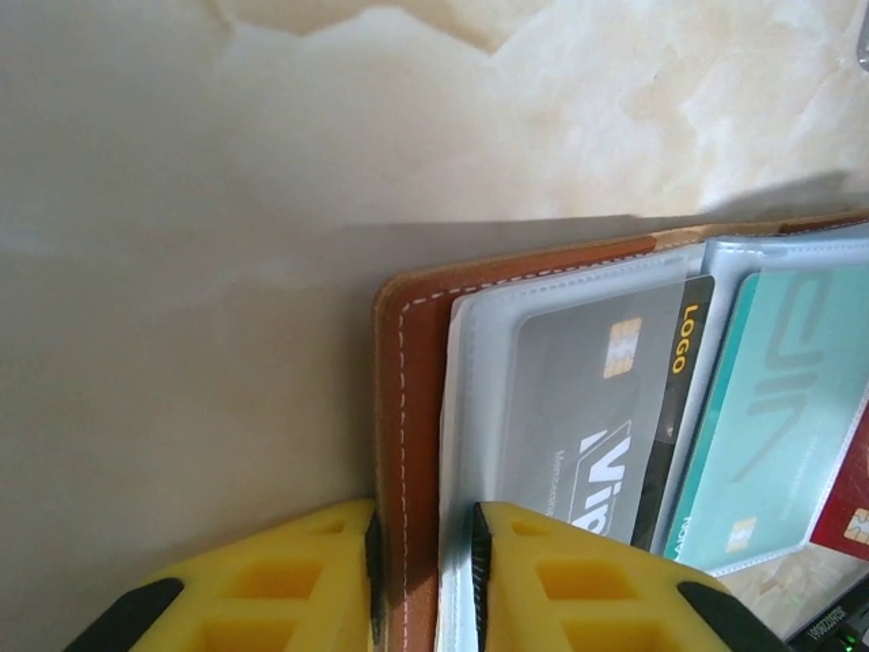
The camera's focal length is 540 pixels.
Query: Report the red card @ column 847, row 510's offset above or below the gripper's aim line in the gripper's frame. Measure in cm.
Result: Move 4.8 cm down.
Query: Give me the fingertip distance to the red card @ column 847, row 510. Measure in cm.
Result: 14.6 cm.
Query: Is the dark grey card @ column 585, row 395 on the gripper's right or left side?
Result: It's right for the dark grey card @ column 585, row 395.
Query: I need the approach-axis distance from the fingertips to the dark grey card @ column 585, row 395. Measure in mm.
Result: Close to 13 mm.
